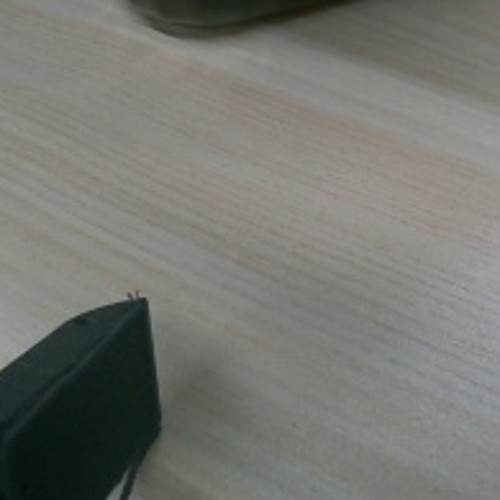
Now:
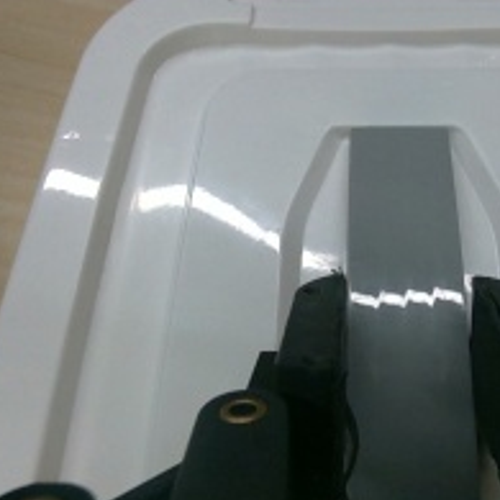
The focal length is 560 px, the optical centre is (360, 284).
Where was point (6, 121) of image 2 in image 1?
out of view
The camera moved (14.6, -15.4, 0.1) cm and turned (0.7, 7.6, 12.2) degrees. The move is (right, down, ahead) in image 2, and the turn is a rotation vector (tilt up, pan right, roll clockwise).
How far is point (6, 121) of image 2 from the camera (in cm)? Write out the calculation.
Match in image 1: out of view, so can't triangulate
Estimated depth ≈ 23.0 cm
